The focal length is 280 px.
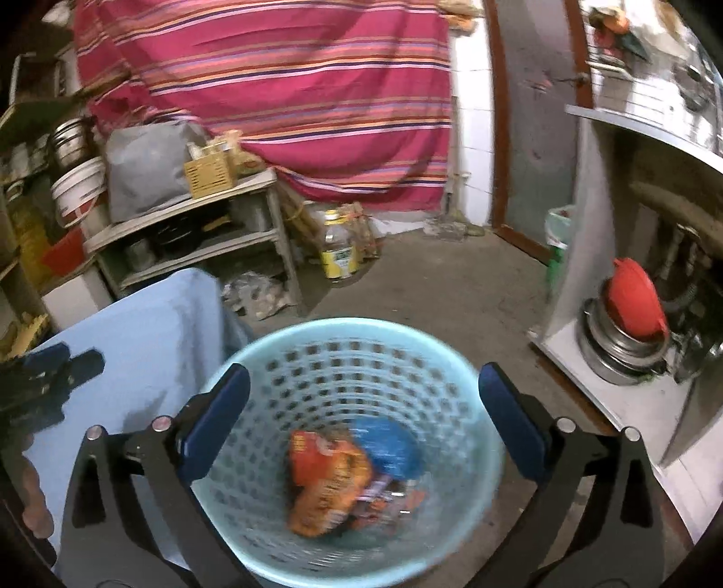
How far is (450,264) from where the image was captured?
4.348 feet

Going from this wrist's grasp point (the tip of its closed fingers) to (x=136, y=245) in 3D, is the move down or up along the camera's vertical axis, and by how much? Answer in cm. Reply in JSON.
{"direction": "up", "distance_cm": 20.2}

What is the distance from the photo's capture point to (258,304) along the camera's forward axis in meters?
1.103

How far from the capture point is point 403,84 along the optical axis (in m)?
1.089

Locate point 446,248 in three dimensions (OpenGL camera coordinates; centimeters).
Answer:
(46.3, 21.7, -145.5)

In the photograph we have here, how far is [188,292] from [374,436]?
0.370 meters

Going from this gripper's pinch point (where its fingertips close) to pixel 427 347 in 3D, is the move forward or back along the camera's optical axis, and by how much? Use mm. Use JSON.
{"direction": "forward", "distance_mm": 126}

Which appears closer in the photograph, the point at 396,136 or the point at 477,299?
the point at 477,299

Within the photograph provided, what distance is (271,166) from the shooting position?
112.8cm

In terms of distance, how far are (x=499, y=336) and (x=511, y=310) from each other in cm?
16.9

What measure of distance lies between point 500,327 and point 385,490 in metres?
0.847

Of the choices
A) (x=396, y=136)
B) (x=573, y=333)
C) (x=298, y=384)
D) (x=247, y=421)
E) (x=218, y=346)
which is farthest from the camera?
(x=396, y=136)

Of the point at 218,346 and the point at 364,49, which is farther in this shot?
the point at 364,49

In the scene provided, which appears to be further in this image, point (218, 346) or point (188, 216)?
point (188, 216)

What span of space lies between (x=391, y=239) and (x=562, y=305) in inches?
43.39

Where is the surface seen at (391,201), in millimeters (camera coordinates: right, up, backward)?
(161, 465, -1448)

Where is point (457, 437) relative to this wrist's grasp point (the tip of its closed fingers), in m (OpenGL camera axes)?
(0.089, -0.102, -0.094)

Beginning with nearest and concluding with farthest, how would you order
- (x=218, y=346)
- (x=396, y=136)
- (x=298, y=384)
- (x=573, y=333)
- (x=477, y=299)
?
(x=298, y=384) < (x=218, y=346) < (x=573, y=333) < (x=477, y=299) < (x=396, y=136)

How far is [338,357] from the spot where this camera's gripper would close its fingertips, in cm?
18.2

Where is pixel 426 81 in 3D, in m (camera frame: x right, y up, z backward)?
(0.333, 1.047, -1.101)

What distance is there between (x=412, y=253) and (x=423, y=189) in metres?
0.370

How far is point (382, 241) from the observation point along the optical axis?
1.580 metres

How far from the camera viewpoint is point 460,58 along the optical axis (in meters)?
1.111

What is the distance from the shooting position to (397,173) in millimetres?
1353

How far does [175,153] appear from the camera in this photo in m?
0.711

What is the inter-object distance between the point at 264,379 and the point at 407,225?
1.452 metres

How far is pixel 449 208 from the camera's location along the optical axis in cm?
161.4
